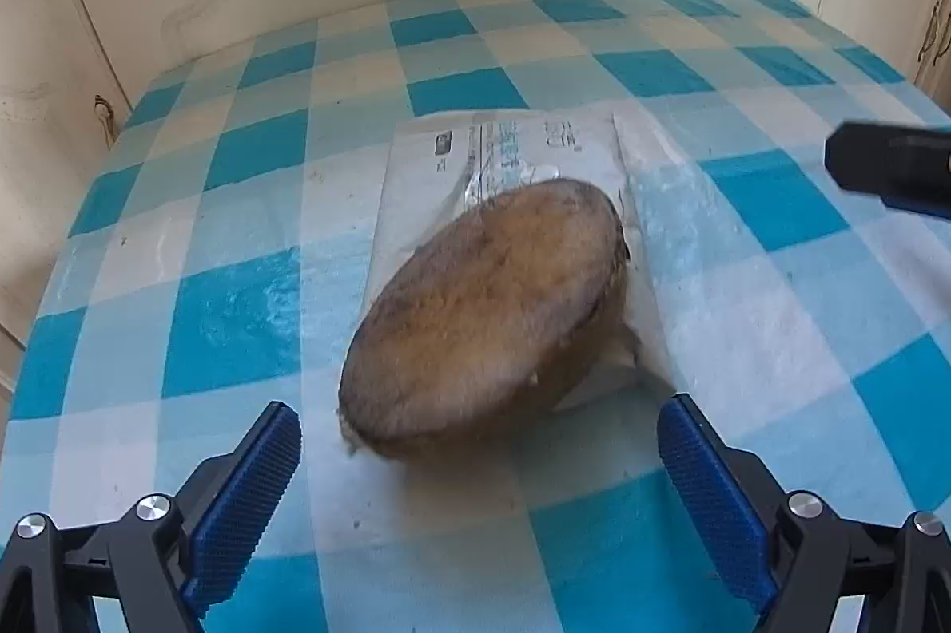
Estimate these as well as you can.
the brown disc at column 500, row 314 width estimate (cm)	8
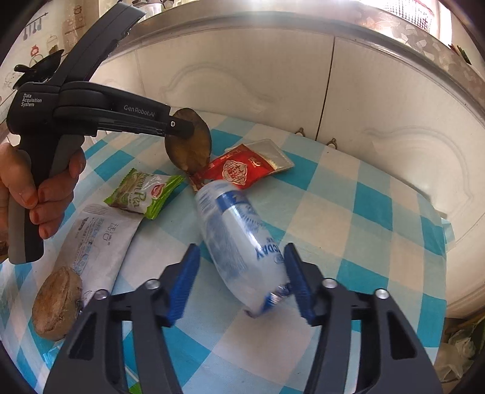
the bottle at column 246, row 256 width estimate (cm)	4
